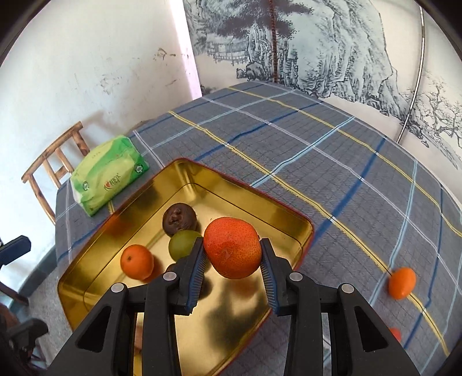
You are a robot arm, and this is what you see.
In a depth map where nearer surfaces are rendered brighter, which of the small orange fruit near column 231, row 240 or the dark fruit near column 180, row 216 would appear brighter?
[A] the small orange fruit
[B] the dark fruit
[A] the small orange fruit
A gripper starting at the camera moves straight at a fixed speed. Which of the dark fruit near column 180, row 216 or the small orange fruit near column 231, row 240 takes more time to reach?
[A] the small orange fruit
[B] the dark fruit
[B] the dark fruit
